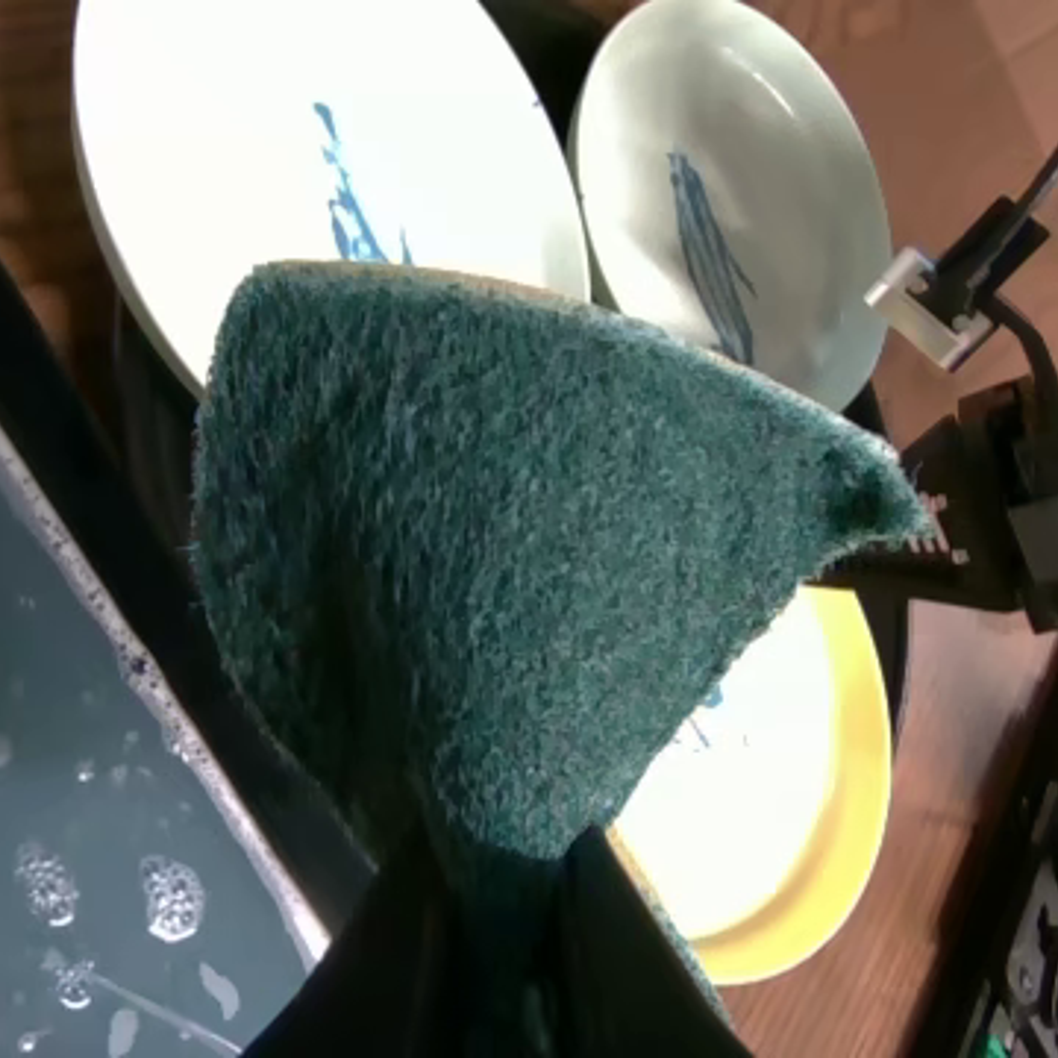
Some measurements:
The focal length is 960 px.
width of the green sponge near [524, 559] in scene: 0.055 metres.
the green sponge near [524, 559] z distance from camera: 0.080 metres.
